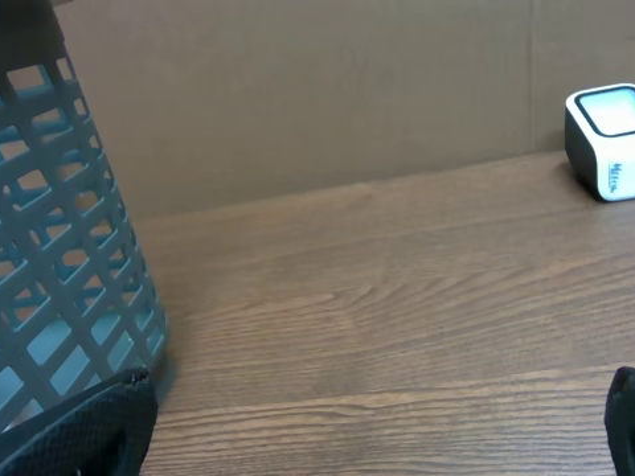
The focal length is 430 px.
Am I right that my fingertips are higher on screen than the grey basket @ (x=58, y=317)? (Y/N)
N
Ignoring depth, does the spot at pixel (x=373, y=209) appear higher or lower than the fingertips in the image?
higher
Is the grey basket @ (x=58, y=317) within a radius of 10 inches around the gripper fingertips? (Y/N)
Y
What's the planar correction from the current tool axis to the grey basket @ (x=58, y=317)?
6.0 inches left, 2.1 inches down
